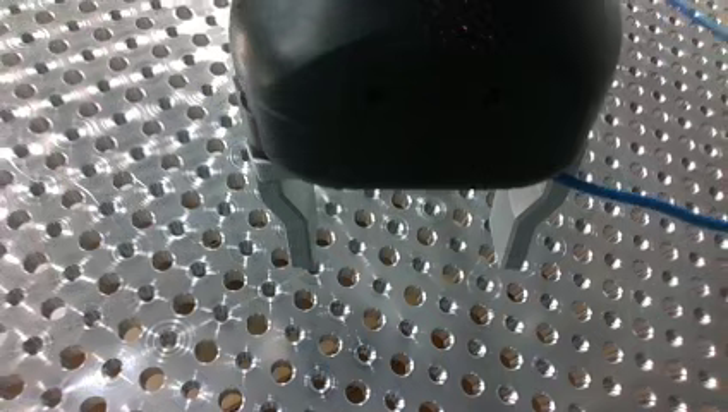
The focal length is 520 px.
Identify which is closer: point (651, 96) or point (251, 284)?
point (251, 284)

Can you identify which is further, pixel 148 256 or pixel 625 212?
pixel 625 212

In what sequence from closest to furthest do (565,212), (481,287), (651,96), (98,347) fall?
(98,347), (481,287), (565,212), (651,96)

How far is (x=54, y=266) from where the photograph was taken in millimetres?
196

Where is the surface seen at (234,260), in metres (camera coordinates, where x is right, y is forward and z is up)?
(-0.054, 0.209, -0.015)

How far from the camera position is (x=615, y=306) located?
0.228 m

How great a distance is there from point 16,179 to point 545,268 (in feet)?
0.736

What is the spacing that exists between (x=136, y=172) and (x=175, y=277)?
0.051m

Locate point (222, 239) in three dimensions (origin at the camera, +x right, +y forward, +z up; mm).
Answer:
(-60, 212, -7)

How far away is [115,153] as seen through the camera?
0.726 ft

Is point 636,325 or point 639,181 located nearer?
point 636,325

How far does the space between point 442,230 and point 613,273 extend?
8.0 cm

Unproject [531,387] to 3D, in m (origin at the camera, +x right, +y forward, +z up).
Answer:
(0.063, 0.205, -0.065)

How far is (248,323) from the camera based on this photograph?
0.652ft

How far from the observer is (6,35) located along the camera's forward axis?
239 mm

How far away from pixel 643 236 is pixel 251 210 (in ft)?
0.594

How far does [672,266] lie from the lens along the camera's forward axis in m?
0.242

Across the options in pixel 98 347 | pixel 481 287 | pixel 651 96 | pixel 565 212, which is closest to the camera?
pixel 98 347

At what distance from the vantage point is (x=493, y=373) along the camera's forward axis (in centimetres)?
20.5

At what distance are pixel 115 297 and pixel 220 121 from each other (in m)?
0.090

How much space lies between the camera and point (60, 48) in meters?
0.241

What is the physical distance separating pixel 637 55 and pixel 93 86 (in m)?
0.293

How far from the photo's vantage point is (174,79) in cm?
24.4
